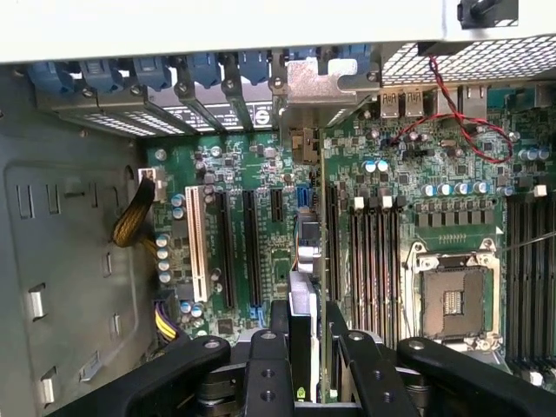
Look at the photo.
The CPU socket near [452, 300] appears at a camera distance of twenty-seven centimetres.
The camera's distance to the gpu near [304, 304] comes out to fourteen centimetres.
The Euclidean distance from the spot at [207, 73] to the CPU socket near [452, 300] measures twenty-five centimetres.
